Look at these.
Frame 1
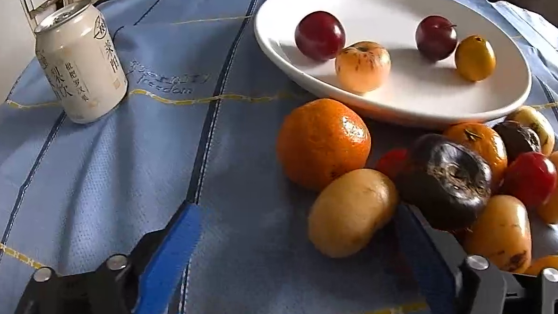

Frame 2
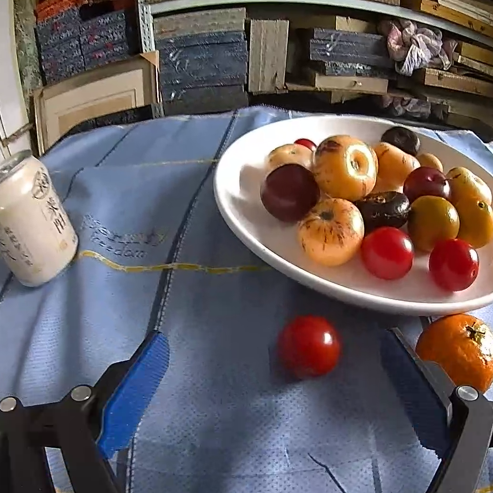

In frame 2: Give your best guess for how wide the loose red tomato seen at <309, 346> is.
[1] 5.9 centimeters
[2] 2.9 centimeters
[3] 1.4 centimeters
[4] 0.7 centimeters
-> 2
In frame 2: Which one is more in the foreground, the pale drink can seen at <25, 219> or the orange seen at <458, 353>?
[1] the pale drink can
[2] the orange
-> 2
